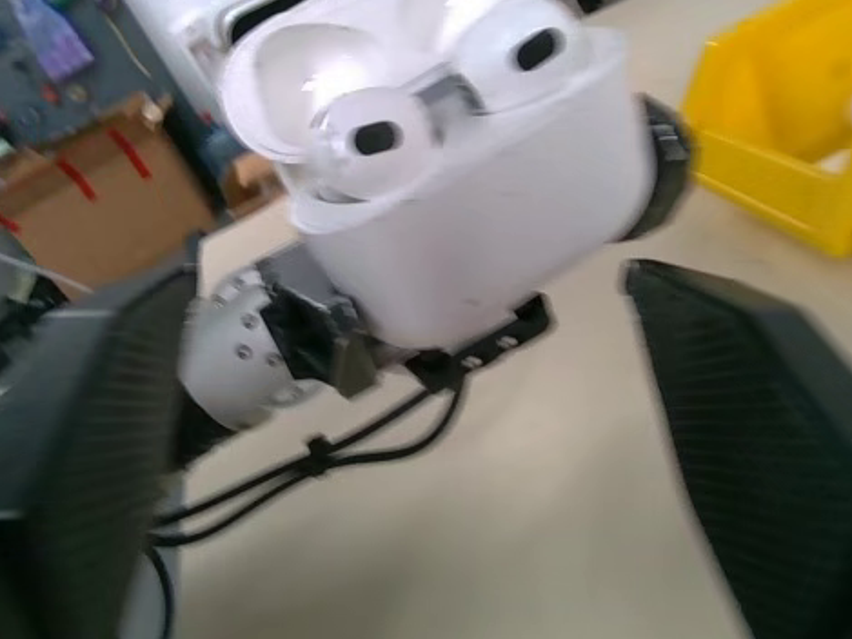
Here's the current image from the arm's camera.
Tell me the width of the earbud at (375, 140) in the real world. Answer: around 2.0 centimetres
